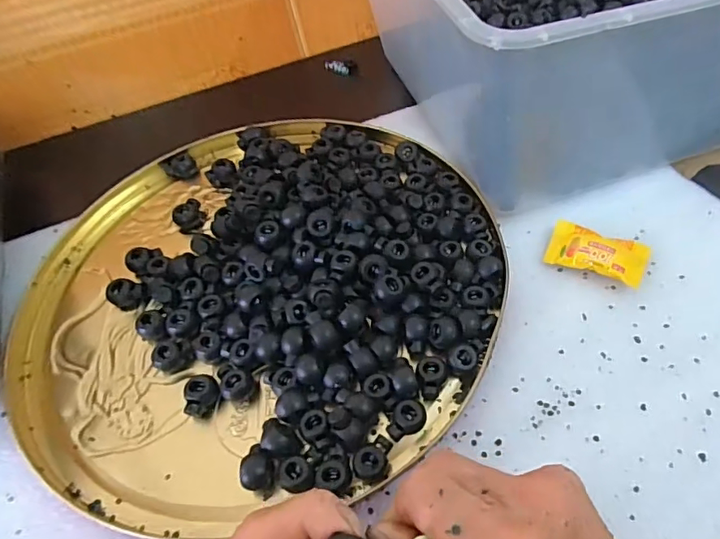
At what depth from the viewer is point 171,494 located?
27.9cm

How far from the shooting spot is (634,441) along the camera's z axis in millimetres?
247

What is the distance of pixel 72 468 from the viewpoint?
0.30 meters

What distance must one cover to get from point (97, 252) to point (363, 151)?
197mm

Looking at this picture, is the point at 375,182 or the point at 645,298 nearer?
the point at 645,298

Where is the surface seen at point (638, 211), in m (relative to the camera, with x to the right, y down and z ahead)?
(0.191, -0.040, 0.330)

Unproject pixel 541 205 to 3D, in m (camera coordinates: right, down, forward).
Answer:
(0.128, -0.045, 0.348)

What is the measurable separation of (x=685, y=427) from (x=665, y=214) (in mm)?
149

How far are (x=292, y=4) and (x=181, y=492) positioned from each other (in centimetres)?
41.5

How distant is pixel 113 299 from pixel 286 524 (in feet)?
0.73

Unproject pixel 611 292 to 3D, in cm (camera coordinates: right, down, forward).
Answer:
(15.5, 1.4, 29.8)

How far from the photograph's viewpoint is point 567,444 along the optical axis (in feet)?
0.83

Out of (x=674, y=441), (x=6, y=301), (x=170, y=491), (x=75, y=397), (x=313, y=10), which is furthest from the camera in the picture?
(x=313, y=10)

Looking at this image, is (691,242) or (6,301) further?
(6,301)

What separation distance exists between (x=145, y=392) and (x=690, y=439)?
0.981 feet

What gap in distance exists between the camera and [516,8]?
0.41 metres

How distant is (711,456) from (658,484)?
0.03 metres

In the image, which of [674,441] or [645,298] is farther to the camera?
[645,298]

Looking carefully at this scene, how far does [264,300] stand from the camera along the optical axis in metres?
0.32

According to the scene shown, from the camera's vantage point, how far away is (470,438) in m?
0.27

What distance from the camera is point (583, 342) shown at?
28.4cm

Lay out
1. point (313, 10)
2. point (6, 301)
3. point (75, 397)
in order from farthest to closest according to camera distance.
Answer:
point (313, 10)
point (6, 301)
point (75, 397)

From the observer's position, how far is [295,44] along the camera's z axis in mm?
514
